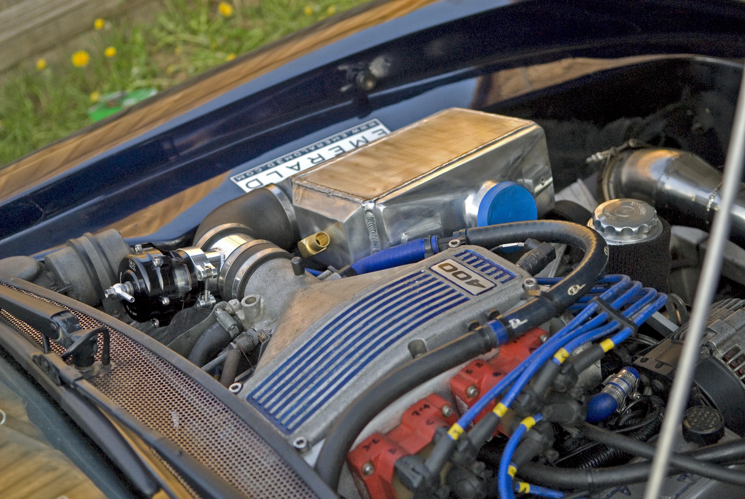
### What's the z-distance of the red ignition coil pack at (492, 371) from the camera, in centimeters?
93.8

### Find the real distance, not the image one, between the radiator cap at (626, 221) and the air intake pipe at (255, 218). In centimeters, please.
40.8

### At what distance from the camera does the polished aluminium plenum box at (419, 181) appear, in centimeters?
110.7

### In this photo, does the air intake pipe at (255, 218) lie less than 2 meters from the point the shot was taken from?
yes

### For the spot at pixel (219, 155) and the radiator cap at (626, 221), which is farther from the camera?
spot at pixel (219, 155)

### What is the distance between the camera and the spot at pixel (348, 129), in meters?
1.366

